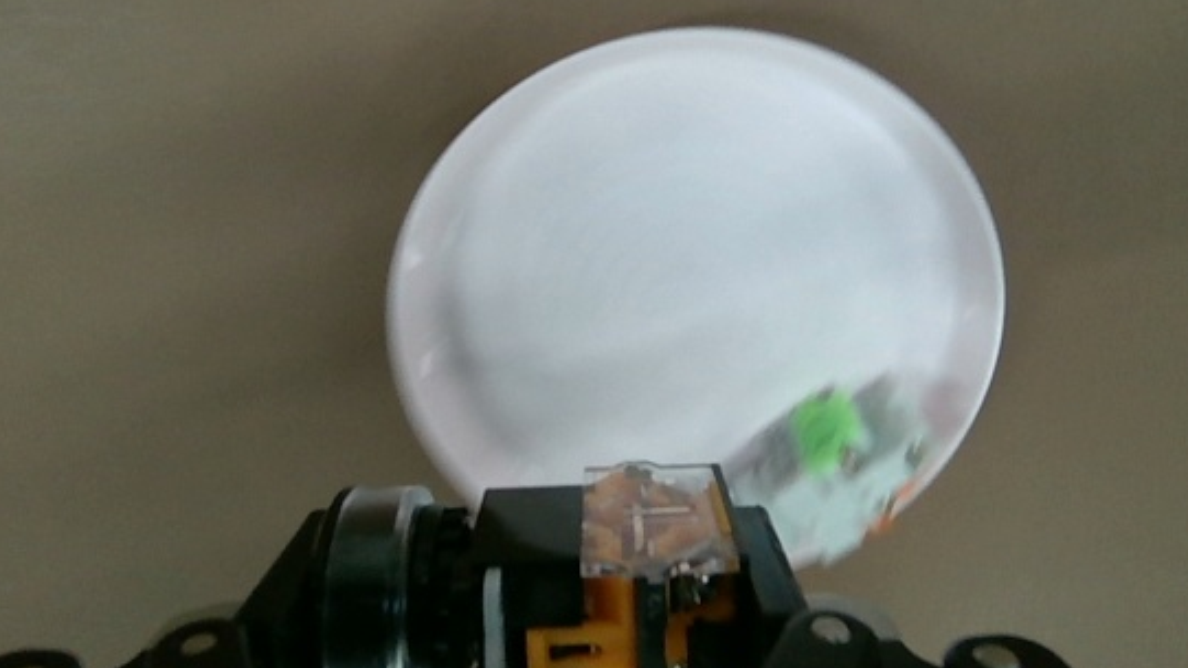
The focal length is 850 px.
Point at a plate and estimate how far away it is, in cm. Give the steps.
Pixel: (703, 236)
Edge pixels: (403, 229), (999, 337)
Size in the image = sqrt((999 - 403)^2 + (337 - 229)^2) = 606 px
Real size: about 18.6 cm
Depth = focal length * real size / size in the image = 850 * 18.6 / 606 = 26.1 cm
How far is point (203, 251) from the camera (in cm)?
27.9
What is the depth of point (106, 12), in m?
0.253
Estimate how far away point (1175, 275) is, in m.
0.266
